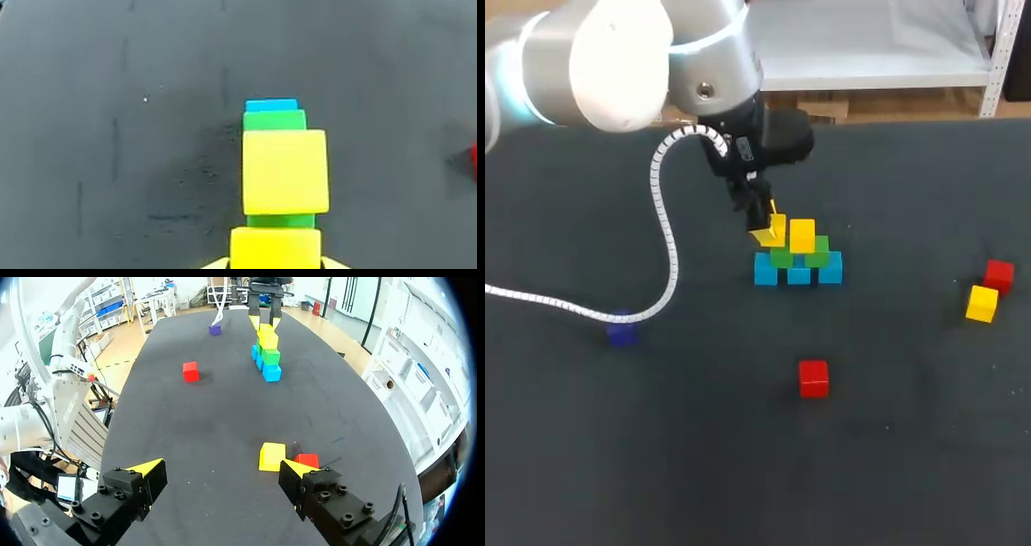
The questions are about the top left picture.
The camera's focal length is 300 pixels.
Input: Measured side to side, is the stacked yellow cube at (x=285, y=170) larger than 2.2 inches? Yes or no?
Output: no
